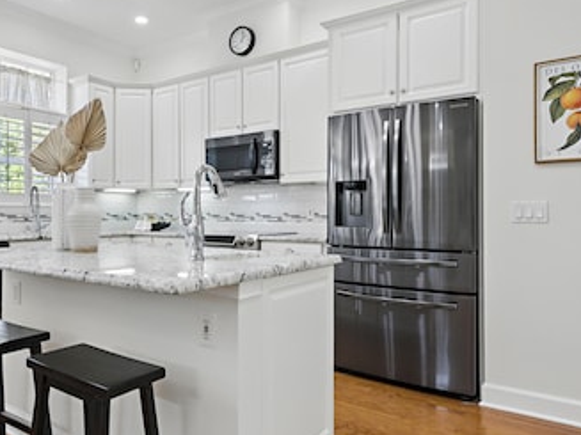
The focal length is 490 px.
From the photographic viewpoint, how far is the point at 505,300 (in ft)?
9.98

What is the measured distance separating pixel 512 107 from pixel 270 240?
1.93 metres

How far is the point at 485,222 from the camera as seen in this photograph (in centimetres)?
309

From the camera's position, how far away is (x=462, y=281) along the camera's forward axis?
3.10 m

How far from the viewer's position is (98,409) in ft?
4.33

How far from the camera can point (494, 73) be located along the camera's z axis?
3062 mm

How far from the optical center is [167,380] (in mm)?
1681

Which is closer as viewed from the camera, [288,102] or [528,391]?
[528,391]

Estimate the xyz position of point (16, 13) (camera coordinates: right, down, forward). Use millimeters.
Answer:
(-2587, -1935, 4271)

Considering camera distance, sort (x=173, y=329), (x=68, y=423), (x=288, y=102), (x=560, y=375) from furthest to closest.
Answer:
(x=288, y=102), (x=560, y=375), (x=68, y=423), (x=173, y=329)

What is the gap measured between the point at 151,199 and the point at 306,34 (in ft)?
8.29

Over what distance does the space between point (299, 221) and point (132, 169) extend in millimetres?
1931

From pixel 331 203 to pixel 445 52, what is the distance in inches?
46.1

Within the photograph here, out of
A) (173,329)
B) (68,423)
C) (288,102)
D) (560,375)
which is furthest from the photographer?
(288,102)

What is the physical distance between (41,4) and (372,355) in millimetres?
4146

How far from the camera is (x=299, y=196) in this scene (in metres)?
4.63

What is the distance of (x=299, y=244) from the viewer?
13.0 feet

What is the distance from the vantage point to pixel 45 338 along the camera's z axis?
6.02 feet

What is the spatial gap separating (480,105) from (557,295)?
3.69 feet

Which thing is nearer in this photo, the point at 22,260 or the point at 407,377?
the point at 22,260

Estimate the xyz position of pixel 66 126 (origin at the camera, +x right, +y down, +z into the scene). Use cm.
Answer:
(-101, -41, 207)

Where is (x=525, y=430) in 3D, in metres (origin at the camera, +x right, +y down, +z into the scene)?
(1.14, 1.07, 2.75)

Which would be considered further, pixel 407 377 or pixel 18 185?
pixel 18 185
